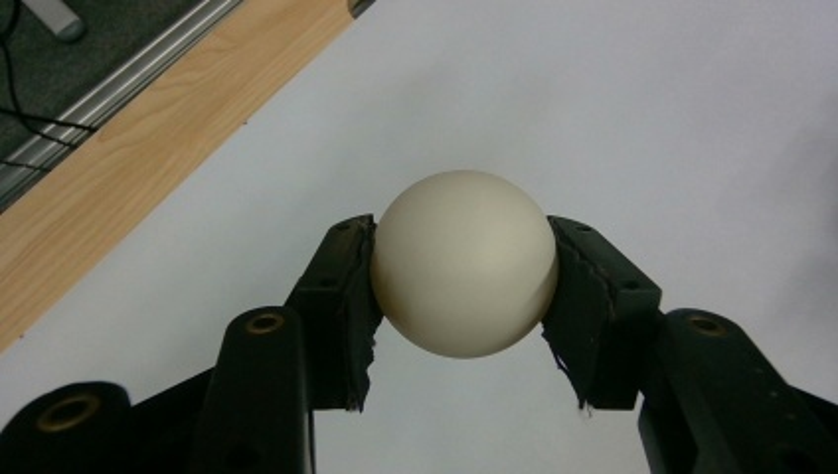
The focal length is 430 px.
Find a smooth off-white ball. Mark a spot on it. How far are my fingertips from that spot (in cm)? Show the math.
Where the fingertips would meet: at (455, 265), depth ≈ 11.4 cm
Smooth off-white ball: at (463, 271), depth ≈ 8.4 cm
Forward = object depth − fingertip depth = 8.4 − 11.4 = -3.0 cm
Right of the fingertips ≈ -0.1 cm
Down from the fingertips ≈ -0.1 cm
Total distance = √(forward² + right² + down²) = √((-3.0)² + (-0.1)² + (-0.1)²) = 3.0 cm
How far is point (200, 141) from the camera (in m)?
0.329
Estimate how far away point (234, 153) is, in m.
0.302
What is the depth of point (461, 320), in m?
0.085
